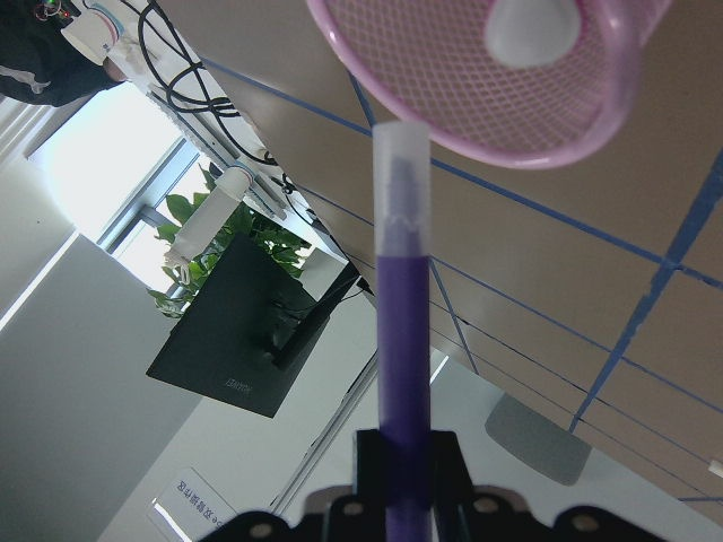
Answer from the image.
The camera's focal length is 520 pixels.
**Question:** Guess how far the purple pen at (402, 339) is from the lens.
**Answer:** 13.8cm

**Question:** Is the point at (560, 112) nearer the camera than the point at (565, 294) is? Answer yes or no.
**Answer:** yes

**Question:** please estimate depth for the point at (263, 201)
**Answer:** 135.3cm

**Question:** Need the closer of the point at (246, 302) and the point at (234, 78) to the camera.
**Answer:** the point at (234, 78)

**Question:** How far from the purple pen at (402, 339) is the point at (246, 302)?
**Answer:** 100.0cm

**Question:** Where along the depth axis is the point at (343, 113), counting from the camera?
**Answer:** 44.9cm

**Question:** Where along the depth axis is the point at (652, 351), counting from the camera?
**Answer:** 48.4cm

